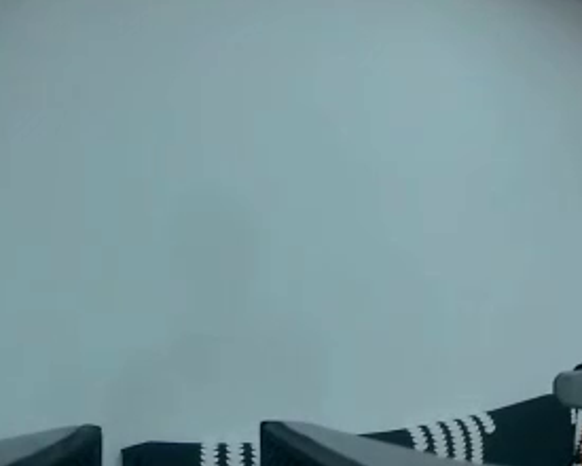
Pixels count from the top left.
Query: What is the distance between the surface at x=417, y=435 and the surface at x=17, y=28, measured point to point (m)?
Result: Somewhere around 1.831 m.
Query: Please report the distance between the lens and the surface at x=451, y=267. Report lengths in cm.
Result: Depth: 96.5 cm.
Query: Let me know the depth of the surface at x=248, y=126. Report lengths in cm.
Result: Close to 88.5 cm.
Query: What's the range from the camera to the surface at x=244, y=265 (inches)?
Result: I'd estimate 32.3 in.
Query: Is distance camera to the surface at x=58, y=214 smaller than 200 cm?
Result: Yep
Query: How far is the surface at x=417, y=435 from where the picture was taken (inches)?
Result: 32.6 in.
